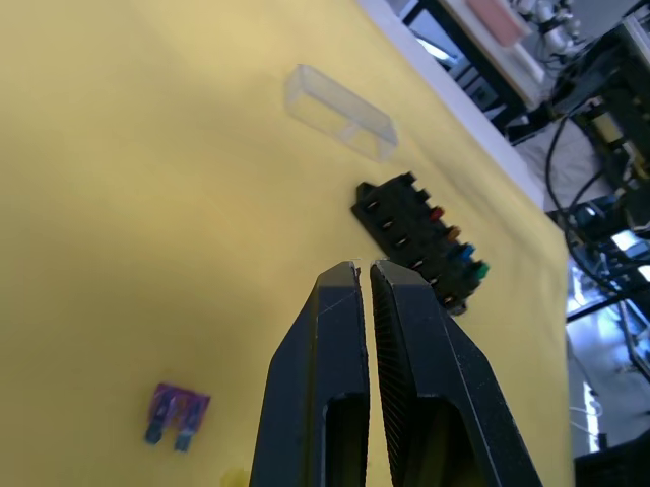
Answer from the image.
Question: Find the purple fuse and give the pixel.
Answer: (x=179, y=413)

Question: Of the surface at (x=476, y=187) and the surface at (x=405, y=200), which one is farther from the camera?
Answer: the surface at (x=476, y=187)

